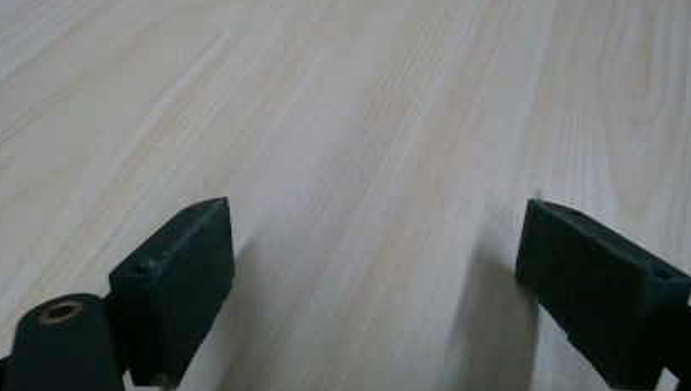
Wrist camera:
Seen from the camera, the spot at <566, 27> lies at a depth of fifteen centimetres.
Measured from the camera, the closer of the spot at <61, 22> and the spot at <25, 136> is the spot at <25, 136>.
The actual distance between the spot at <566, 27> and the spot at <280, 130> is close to thirteen centimetres.
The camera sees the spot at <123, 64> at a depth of fourteen centimetres.
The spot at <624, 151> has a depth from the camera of twelve centimetres.
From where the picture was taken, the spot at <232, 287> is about ten centimetres away.
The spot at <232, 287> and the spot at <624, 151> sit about thirteen centimetres from each other.
